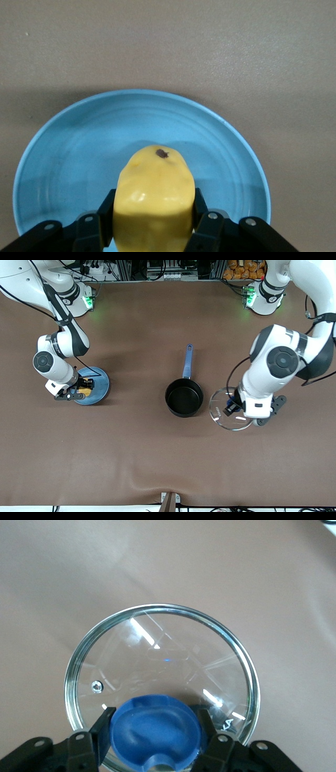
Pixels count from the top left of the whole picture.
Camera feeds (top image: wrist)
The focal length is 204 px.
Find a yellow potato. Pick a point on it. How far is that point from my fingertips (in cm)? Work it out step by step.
Where the fingertips would meet: pixel (155, 200), depth ≈ 16.4 cm
Yellow potato: pixel (154, 202), depth ≈ 11.5 cm
Ahead = object depth - fingertip depth = 11.5 - 16.4 = -4.9 cm
Right of the fingertips ≈ 0.2 cm
Down from the fingertips ≈ -1.7 cm
Total distance = √(ahead² + right² + down²) = √((-4.9)² + 0.2² + (-1.7)²) = 5.2 cm
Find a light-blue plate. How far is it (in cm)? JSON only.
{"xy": [67, 157], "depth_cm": 16.5}
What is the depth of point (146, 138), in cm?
16.3
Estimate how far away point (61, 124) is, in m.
0.150
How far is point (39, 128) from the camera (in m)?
0.172
